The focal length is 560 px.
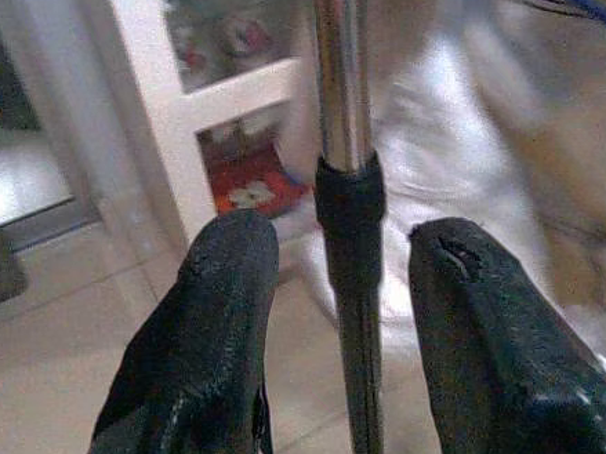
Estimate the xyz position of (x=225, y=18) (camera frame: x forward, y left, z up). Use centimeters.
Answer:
(83.8, 11.7, 31.7)

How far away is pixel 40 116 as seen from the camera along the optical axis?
3.699 ft

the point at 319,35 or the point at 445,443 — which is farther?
the point at 319,35

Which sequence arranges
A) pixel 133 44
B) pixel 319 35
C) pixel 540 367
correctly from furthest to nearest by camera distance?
pixel 133 44 > pixel 319 35 > pixel 540 367

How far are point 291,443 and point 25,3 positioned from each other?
0.86 m

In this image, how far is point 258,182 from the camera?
1141mm

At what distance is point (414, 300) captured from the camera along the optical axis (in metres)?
0.10

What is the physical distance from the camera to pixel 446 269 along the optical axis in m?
0.08

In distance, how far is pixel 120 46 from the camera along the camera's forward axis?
759 millimetres

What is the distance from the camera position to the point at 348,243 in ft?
0.81

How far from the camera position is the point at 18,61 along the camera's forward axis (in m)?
1.03

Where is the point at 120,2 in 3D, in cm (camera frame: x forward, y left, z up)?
(69.4, 23.1, 28.5)

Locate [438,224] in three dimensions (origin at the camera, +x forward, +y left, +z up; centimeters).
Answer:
(9.2, -2.2, 0.1)

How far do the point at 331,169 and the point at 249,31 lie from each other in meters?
0.70

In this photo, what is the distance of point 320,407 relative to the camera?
3.120 ft

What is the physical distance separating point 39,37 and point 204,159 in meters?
0.38

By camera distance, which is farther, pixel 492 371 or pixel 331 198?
pixel 331 198

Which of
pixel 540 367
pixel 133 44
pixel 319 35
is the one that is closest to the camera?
pixel 540 367

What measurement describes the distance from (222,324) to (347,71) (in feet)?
0.47

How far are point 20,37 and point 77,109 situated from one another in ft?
0.54

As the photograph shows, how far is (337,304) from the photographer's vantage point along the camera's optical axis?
286mm

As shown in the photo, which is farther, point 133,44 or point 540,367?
point 133,44
